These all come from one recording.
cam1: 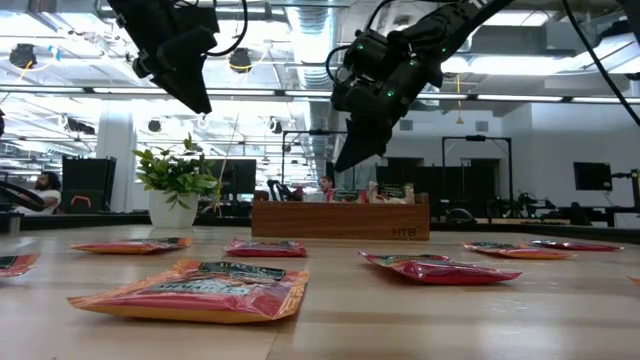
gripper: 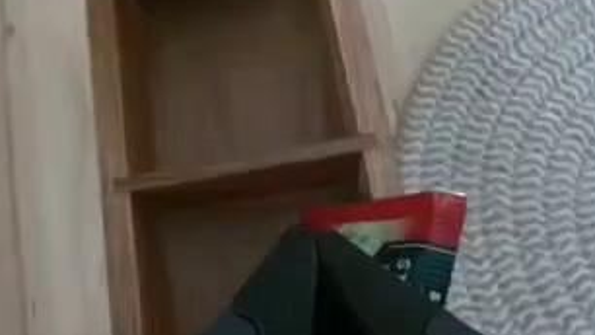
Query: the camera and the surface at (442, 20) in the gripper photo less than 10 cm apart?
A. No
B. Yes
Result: A
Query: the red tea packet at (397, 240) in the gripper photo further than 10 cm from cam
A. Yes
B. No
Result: A
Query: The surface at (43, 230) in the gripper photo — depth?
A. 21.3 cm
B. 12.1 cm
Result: A
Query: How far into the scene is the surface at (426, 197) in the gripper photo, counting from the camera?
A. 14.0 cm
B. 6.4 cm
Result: A
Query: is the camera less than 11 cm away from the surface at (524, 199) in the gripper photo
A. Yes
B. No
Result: B
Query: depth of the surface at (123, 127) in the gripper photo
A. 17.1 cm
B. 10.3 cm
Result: A
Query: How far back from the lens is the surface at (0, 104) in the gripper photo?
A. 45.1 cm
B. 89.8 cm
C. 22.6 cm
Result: C
